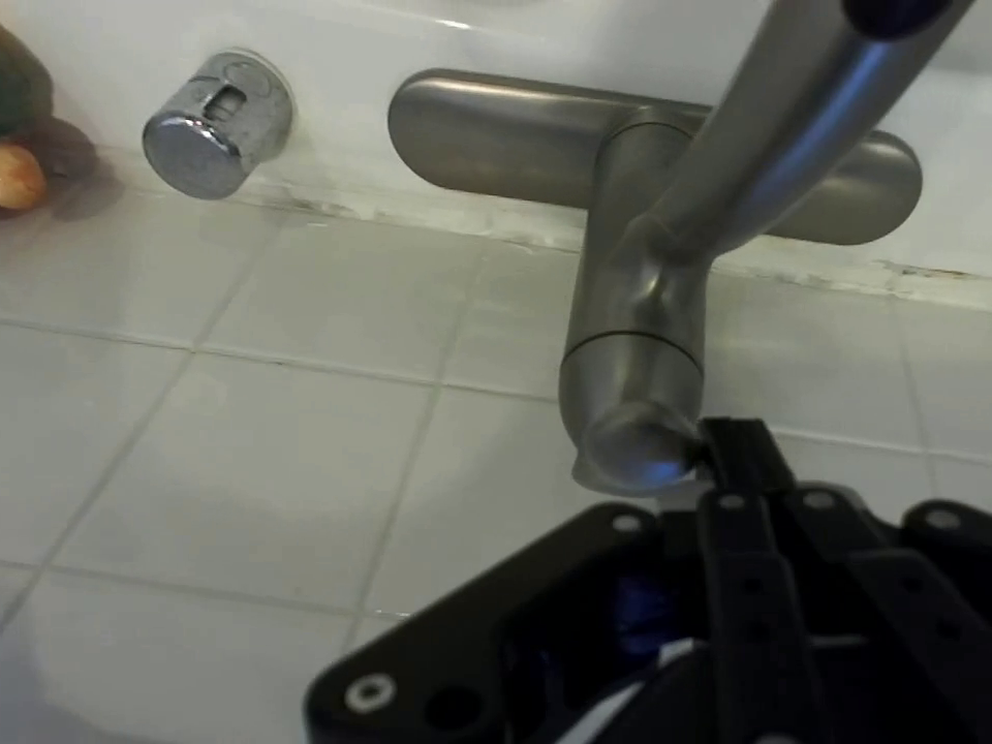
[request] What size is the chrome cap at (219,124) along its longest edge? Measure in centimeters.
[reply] 7.5cm.
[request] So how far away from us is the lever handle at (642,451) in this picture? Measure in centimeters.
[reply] 23.7cm.
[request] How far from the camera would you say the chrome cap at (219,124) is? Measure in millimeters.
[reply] 328mm.
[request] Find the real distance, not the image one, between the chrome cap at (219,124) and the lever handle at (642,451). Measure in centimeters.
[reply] 24.0cm.
